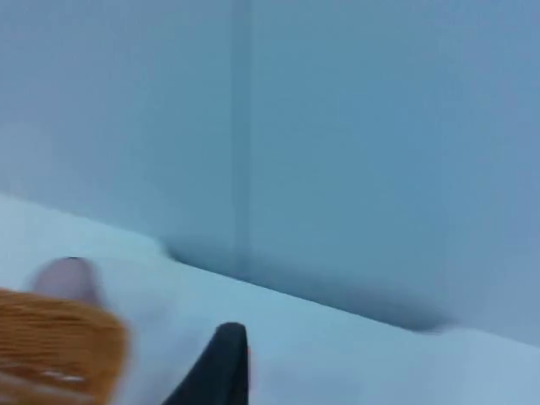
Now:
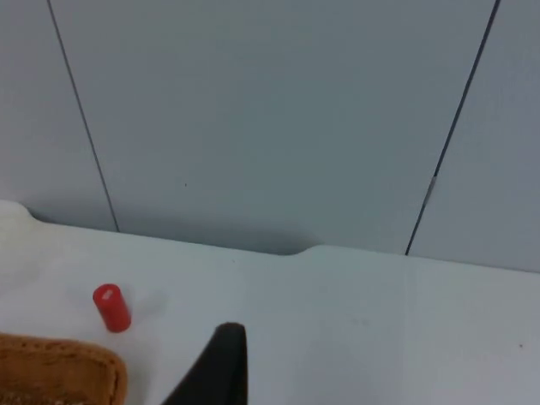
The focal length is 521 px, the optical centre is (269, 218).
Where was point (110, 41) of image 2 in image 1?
[257, 90]
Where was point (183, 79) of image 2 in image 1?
[326, 132]
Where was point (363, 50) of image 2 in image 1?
out of view
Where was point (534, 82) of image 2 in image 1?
out of view
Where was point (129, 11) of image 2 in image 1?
[283, 62]
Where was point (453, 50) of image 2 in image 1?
out of view
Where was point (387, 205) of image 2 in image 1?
[532, 283]
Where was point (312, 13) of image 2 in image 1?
[487, 76]
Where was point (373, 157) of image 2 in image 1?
[526, 231]
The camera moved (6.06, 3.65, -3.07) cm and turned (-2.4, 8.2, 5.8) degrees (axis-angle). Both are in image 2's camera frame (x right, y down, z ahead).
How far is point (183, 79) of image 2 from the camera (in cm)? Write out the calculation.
Match in image 1: (326, 132)
Lens distortion: small
Without the rotation = (326, 132) rotated by (2.4, -8.2, -5.8) degrees = (241, 108)
Disparity in x = 241 - 183 = 58 px
Pixels from centre = 241 - 269 = -28 px
Depth = (focal length × move right - pixels from centre × move ahead) / disparity = (521 × 6.06 - (-28) × (-3.07)) / 58 = (3157.26 - 85.96) / 58 = 3071.3 / 58 = 53.0 cm
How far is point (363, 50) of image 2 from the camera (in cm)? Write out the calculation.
Match in image 1: out of view, so can't triangulate
Depth by eye ≈ 48.2 cm
